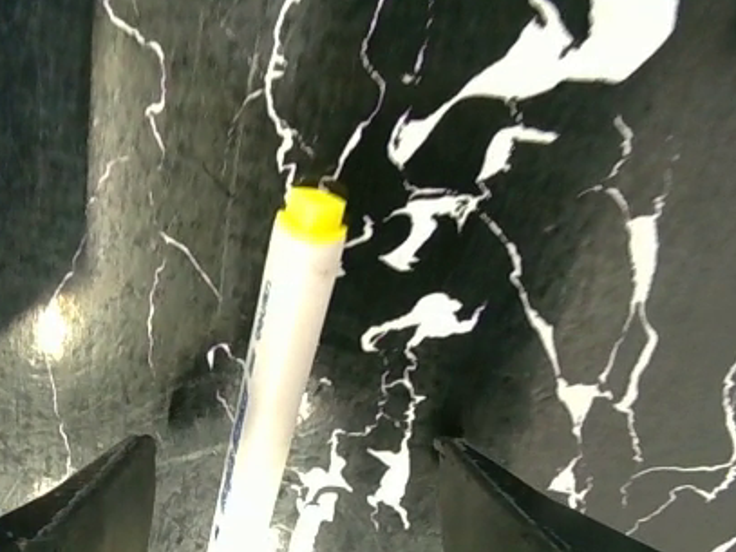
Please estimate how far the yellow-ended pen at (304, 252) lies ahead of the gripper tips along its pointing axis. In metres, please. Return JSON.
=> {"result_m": 0.016}
